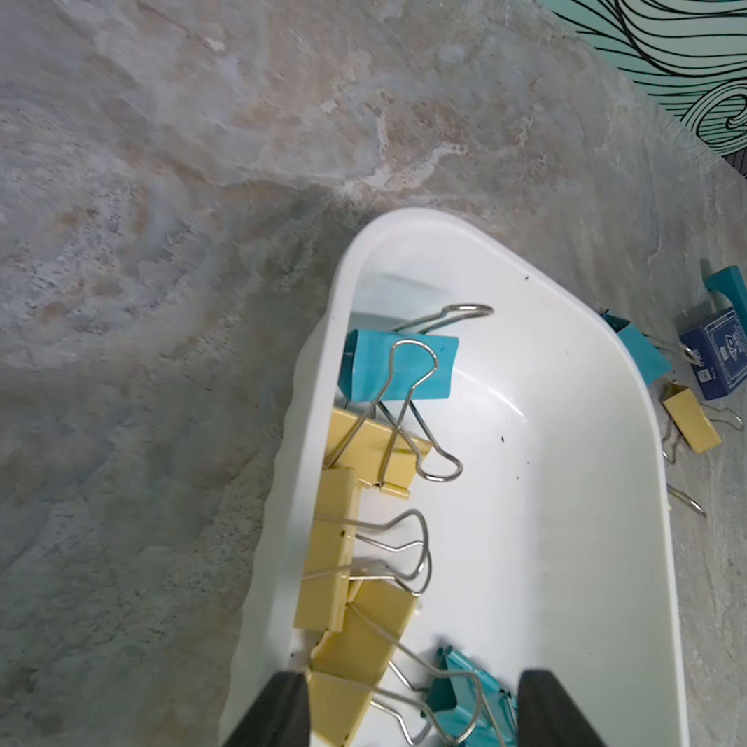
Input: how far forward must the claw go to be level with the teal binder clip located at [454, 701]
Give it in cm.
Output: ~5.4 centimeters
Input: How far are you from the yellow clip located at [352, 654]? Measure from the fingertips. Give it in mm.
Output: ~72 millimeters
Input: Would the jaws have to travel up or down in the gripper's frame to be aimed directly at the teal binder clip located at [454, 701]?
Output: down
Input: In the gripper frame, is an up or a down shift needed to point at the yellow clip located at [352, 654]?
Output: down
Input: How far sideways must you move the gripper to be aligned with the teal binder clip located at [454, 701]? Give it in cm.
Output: right: 1.7 centimeters
